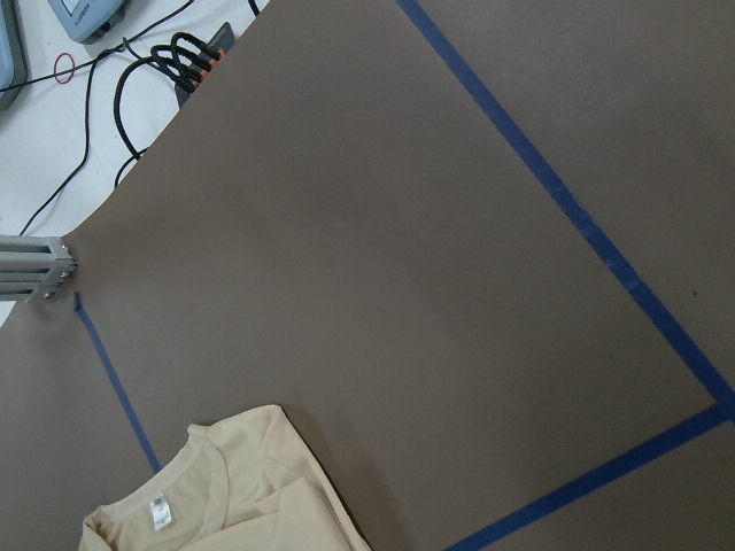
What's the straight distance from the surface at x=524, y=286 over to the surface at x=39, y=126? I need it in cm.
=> I get 69 centimetres.
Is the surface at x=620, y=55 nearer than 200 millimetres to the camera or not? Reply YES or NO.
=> NO
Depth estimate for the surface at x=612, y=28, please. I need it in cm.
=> Somewhere near 30 centimetres.
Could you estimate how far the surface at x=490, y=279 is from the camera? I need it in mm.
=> That's 333 millimetres.
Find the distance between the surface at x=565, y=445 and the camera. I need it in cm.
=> 31 centimetres from the camera.
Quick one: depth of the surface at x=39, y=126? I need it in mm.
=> Around 709 millimetres.
